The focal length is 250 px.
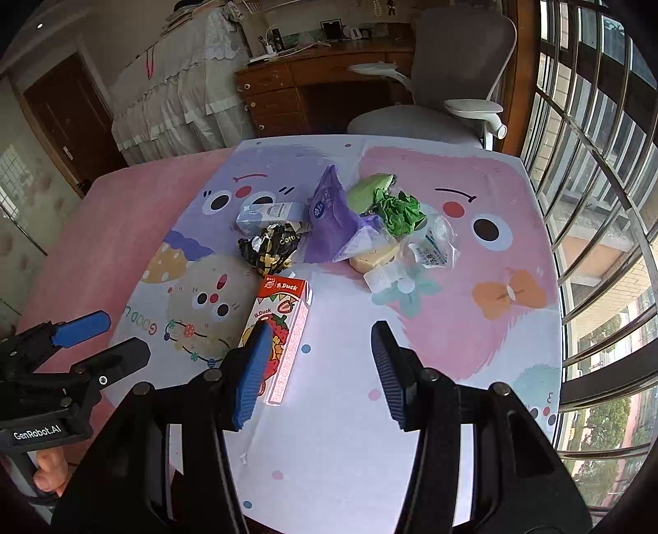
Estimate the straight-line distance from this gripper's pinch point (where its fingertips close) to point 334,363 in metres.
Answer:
0.143

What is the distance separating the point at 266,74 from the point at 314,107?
33.7 cm

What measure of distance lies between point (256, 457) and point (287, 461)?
0.035 m

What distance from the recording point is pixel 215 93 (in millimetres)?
1163

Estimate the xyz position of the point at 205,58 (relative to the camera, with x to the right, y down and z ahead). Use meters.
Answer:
(-0.685, -1.174, 1.011)

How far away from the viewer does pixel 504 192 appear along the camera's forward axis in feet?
1.093

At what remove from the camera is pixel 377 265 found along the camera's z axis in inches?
11.46

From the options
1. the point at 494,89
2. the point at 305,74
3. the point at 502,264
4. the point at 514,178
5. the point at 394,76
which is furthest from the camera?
the point at 305,74

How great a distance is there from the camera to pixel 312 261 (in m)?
0.276

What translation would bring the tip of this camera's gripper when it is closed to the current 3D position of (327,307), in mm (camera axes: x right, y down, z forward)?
(4, 19, 161)

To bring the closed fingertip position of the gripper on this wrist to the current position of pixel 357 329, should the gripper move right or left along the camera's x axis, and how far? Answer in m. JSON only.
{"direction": "right", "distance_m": 0.038}

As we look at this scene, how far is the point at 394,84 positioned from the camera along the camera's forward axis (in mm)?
946

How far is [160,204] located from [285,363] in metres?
0.822

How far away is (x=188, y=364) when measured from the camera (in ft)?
0.911

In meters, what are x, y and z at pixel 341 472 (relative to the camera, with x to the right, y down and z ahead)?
(0.019, 0.209, 0.181)

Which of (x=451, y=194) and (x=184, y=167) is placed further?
(x=184, y=167)

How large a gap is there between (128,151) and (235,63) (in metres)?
1.432

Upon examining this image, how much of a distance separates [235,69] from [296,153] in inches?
49.09

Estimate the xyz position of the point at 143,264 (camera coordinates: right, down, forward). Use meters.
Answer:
(-0.526, 0.016, 0.608)

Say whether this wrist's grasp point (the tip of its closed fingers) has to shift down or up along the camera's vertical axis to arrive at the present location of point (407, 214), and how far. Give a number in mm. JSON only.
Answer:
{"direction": "up", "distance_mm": 88}

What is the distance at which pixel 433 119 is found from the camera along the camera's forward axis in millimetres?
827

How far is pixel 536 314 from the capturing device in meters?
0.220

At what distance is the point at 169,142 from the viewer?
149.2 centimetres

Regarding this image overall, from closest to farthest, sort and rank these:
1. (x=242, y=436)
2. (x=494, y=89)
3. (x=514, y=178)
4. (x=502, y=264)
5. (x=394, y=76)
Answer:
(x=242, y=436)
(x=502, y=264)
(x=514, y=178)
(x=494, y=89)
(x=394, y=76)

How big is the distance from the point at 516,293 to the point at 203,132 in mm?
1743

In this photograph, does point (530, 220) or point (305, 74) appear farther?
point (305, 74)

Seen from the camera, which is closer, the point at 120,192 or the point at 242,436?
the point at 242,436
